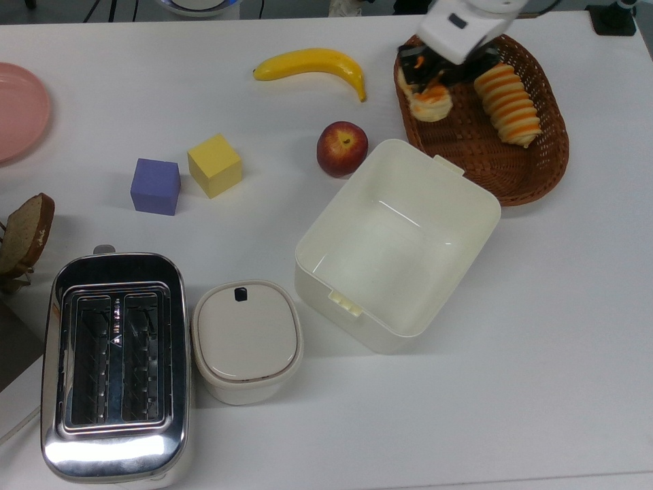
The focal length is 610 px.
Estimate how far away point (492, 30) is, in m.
0.676
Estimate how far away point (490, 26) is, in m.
0.667
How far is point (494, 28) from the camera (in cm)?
67.2
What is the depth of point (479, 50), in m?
0.737
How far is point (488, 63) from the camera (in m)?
0.805
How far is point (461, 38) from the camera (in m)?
0.670
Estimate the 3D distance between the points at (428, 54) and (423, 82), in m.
0.062
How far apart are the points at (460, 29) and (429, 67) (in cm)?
14.3
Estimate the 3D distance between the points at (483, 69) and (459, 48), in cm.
17.2
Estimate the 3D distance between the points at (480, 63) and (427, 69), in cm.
7.0
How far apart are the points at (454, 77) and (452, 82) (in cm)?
1.8
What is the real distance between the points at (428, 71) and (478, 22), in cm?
15.5
